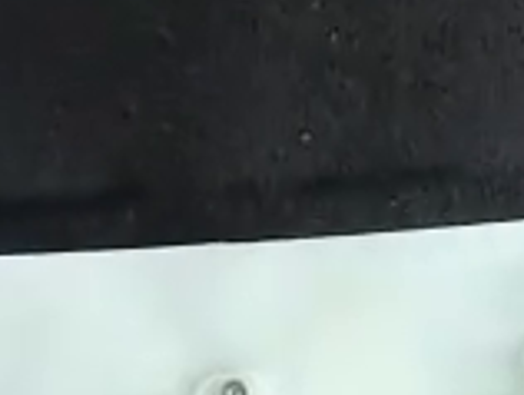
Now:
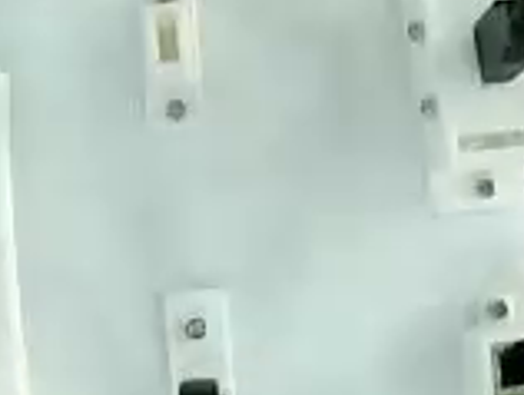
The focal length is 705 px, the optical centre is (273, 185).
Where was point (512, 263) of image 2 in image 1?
out of view
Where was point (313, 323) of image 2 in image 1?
out of view
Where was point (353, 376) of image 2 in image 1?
out of view
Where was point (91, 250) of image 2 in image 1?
out of view
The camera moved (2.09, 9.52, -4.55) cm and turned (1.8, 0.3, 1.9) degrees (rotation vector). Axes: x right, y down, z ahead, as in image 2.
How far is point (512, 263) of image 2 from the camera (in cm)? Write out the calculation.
Match in image 1: out of view, so can't triangulate
Depth by eye: about 17.8 cm
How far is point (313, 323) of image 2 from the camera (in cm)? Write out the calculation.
Match in image 1: out of view, so can't triangulate
Depth by eye: about 17.4 cm
